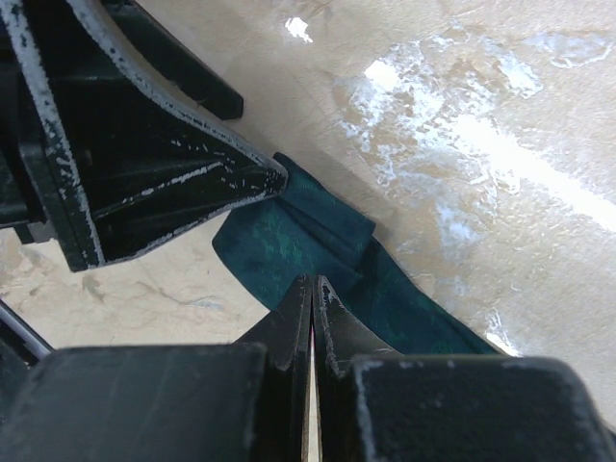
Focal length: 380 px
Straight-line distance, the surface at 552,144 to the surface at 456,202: 5 cm.
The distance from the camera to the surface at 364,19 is 18 cm.
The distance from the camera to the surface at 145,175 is 13 cm.
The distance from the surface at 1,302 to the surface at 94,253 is 25 cm.
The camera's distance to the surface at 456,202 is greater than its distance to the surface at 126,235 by 5 cm.
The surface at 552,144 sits 16 cm from the camera.
